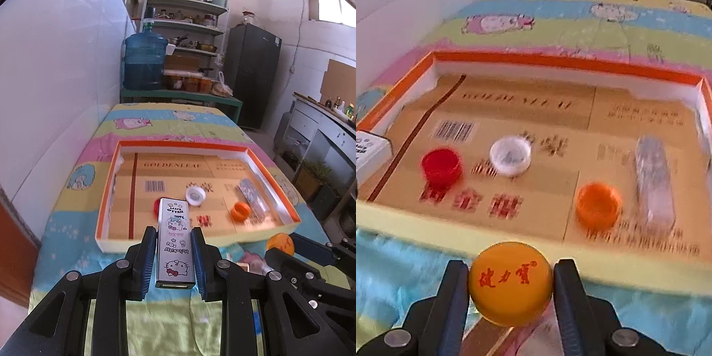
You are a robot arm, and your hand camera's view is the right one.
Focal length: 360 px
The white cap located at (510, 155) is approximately 33 mm in width.
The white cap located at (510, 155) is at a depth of 273 mm.
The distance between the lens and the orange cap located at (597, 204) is 237 mm.
